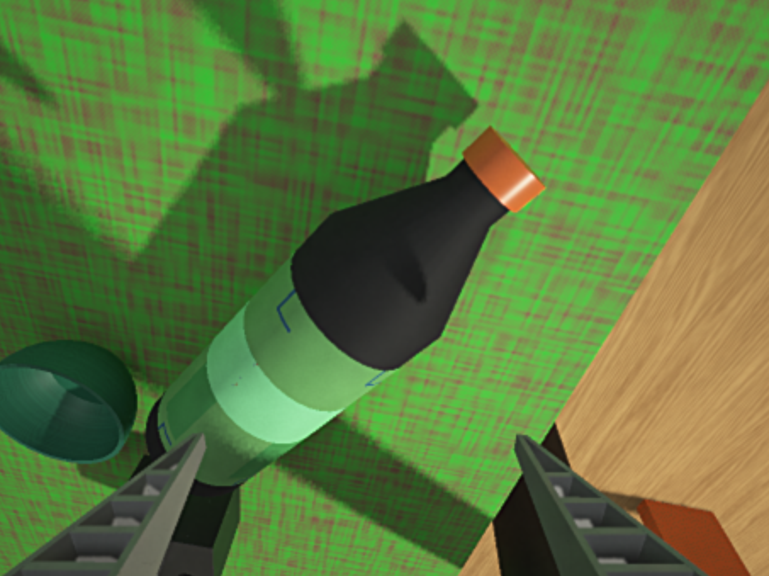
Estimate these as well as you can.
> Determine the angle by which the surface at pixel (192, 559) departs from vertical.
90°
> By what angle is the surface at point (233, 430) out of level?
9°
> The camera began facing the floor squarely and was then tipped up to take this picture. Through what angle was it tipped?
32°
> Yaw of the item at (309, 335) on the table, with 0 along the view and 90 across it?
38°
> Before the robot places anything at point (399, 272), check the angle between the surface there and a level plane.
30°
